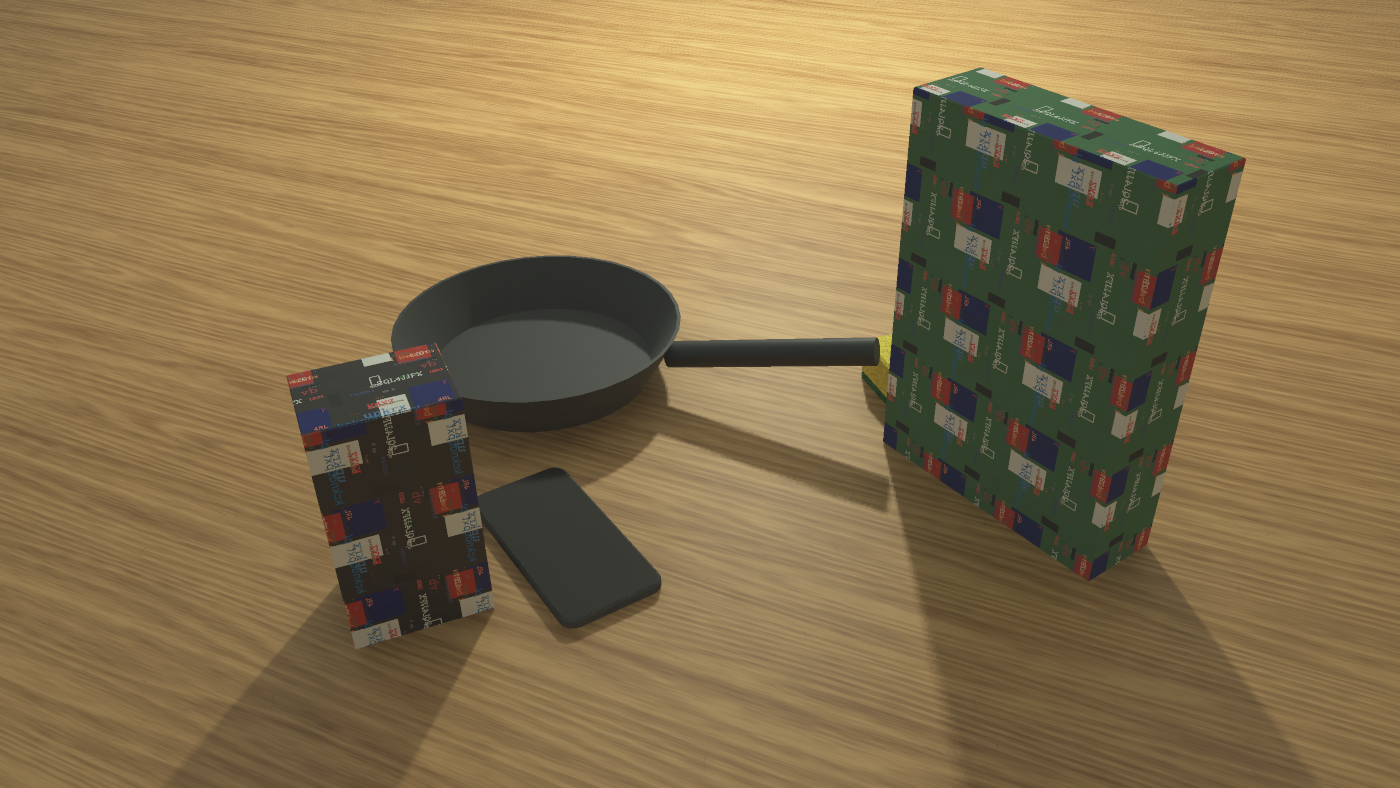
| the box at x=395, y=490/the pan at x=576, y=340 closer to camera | the box |
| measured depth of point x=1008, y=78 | 0.762m |
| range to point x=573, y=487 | 0.857m |
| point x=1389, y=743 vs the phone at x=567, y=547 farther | the phone at x=567, y=547 |
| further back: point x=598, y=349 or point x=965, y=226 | point x=598, y=349 |
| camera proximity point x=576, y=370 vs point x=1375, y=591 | point x=1375, y=591 |
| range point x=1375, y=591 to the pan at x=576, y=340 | 0.636m |
